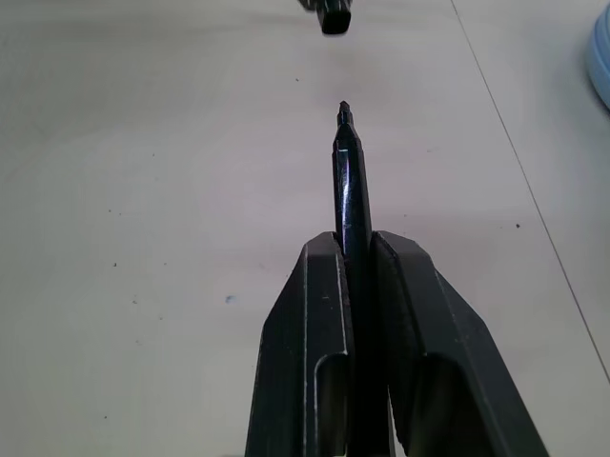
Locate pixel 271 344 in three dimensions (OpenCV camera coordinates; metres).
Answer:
(-0.005, 0.019, 0.063)

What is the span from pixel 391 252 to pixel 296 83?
0.215 m

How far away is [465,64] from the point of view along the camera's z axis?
0.318 m

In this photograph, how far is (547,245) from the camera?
9.88 inches

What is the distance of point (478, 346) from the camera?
0.197ft

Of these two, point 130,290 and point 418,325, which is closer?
point 418,325

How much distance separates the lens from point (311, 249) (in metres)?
0.082

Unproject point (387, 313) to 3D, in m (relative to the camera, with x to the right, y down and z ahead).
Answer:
(0.017, 0.016, 0.072)

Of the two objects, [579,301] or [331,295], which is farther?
[579,301]

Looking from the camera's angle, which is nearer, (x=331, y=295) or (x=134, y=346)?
(x=331, y=295)

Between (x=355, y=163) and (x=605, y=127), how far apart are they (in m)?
0.318

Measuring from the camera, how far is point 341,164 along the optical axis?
10.3 centimetres

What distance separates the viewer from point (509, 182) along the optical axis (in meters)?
0.271

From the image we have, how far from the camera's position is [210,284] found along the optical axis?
19.1 centimetres

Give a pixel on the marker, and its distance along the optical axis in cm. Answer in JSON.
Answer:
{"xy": [349, 180], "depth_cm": 10.0}

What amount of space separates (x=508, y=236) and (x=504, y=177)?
0.050 metres

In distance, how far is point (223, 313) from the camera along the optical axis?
0.186 meters
